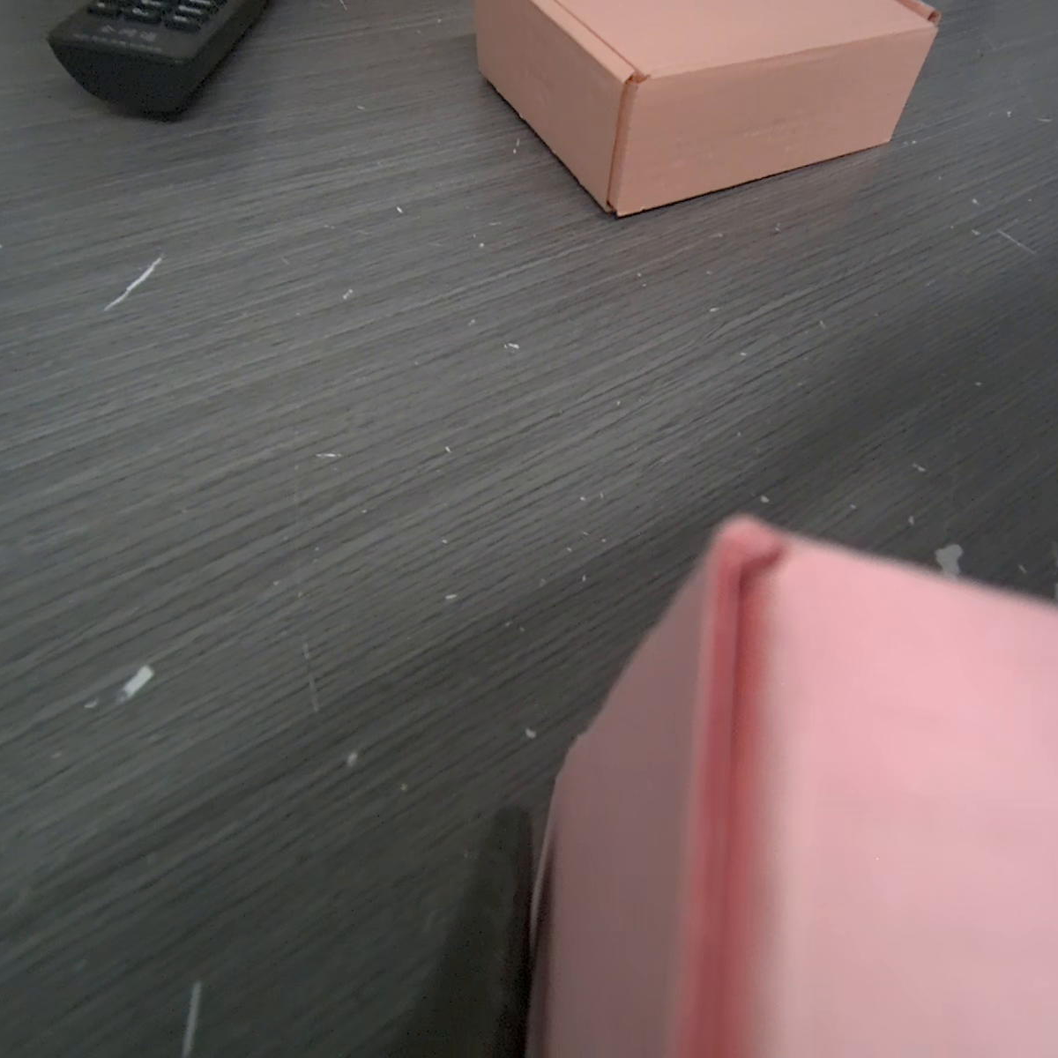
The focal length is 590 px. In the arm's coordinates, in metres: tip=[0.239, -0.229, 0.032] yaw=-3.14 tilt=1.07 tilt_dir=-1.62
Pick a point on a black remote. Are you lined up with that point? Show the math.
Black remote: pixel (137, 49)
Where the gripper would land if it went straight down: (539, 862)
Gap right in the picture ≈ -0.140 m
Gap up in the picture ≈ 0.216 m
Picture right, in the arm's axes = (cos(yaw), sin(yaw)) = (cos(-3.14), sin(-3.14)) = (-1.000, -0.002)
Picture up, in the arm's axes = (-sin(yaw), cos(yaw)) = (0.002, -1.000)
Move = gap right × picture right + gap up × picture up = -0.140 × (-1.000, -0.002) + 0.216 × (0.002, -1.000) = (0.140, -0.216) m
New position = tip + move = (0.239, -0.229) + (0.140, -0.216) = (0.379, -0.445) m
Distance to move = √(0.140² + (-0.216)²) = 0.257 m
Lined up (within 0.02 m)? 0.257 ≥ 0.02, so no
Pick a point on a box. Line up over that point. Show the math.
Box: pixel (678, 97)
Where the gripper would land if it went straight down: (539, 862)
Gap right in the picture ≈ 0.038 m
Gap up in the picture ≈ 0.194 m
Picture right, in the arm's axes = (cos(yaw), sin(yaw)) = (cos(-3.14), sin(-3.14)) = (-1.000, -0.002)
Picture up, in the arm's axes = (-sin(yaw), cos(yaw)) = (0.002, -1.000)
Move = gap right × picture right + gap up × picture up = 0.038 × (-1.000, -0.002) + 0.194 × (0.002, -1.000) = (-0.038, -0.194) m
New position = tip + move = (0.239, -0.229) + (-0.038, -0.194) = (0.201, -0.423) m
Distance to move = √((-0.038)² + (-0.194)²) = 0.198 m
Lined up before the move (within 0.02 m)? 0.198 ≥ 0.02, so no
